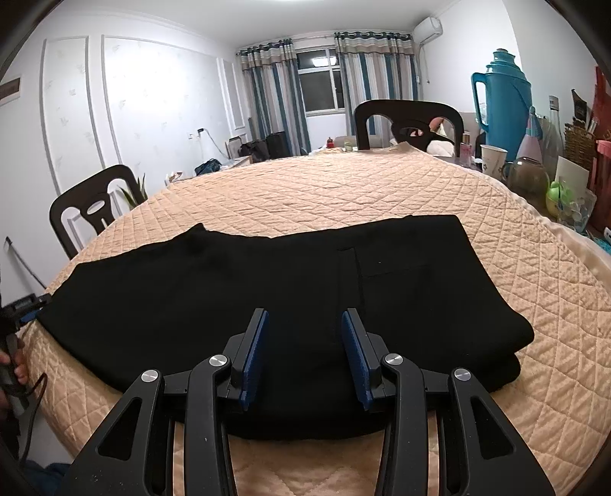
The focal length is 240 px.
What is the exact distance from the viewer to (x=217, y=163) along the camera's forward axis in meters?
2.325

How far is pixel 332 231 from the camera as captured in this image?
0.765ft

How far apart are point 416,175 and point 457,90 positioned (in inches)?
126.52

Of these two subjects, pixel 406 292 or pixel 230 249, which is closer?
pixel 406 292

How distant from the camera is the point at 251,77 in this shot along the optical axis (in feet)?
10.995

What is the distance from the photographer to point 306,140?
12.941 feet

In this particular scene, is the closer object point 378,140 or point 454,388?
point 454,388

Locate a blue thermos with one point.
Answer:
(500, 99)

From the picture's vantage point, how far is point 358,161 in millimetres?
548

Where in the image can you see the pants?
(290, 290)

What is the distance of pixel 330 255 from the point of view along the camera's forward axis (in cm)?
20.0

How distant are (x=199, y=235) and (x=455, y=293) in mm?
277

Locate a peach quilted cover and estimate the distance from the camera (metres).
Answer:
(344, 191), 0.382 metres

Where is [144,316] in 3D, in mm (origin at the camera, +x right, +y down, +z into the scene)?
(-144, 55, 173)

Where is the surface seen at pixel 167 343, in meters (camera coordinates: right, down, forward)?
(-0.102, 0.066, 0.146)

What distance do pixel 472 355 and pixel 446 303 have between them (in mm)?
41

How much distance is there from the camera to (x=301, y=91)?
3474 mm

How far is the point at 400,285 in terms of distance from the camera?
0.151 m

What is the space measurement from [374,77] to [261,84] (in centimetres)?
205.1

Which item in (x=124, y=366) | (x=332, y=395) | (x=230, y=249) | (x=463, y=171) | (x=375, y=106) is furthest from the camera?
(x=375, y=106)
